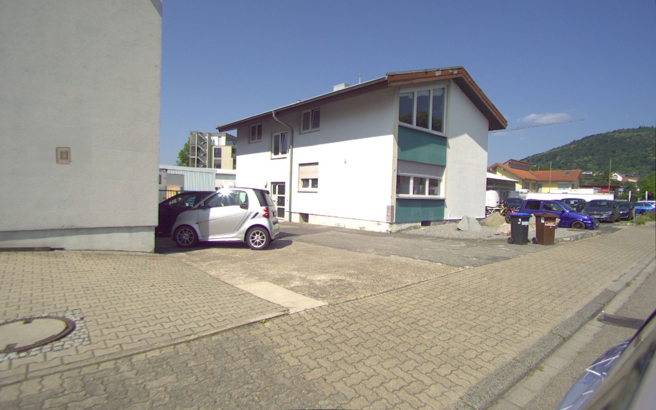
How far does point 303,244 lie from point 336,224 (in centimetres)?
562

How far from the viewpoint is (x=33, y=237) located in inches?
241

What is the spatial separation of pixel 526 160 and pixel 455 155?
70.1 metres

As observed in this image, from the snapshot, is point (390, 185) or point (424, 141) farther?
point (424, 141)

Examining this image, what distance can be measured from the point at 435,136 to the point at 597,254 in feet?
23.8

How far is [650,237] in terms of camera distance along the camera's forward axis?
13.7 meters

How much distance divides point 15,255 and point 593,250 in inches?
517

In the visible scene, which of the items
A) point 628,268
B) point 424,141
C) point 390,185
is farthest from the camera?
point 424,141

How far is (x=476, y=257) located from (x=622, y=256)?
15.2 feet

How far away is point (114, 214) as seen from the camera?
6895 millimetres

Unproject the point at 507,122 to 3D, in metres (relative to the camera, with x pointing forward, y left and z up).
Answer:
(18.17, -9.88, 4.06)

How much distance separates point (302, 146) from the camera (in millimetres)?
16960

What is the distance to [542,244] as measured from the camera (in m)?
9.88

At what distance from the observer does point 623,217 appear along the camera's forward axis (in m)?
24.3

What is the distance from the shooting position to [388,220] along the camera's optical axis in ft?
42.2

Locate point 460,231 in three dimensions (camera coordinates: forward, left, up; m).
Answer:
(12.58, -5.08, -1.08)

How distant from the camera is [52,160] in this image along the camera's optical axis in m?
6.24

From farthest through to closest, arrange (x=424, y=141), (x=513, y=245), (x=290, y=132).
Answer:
(x=290, y=132)
(x=424, y=141)
(x=513, y=245)

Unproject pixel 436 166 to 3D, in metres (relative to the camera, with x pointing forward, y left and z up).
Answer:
(14.90, -4.96, 1.45)

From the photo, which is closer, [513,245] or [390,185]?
[513,245]

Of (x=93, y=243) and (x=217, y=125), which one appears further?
(x=217, y=125)

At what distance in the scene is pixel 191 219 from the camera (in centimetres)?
859

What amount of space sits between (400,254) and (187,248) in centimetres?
513
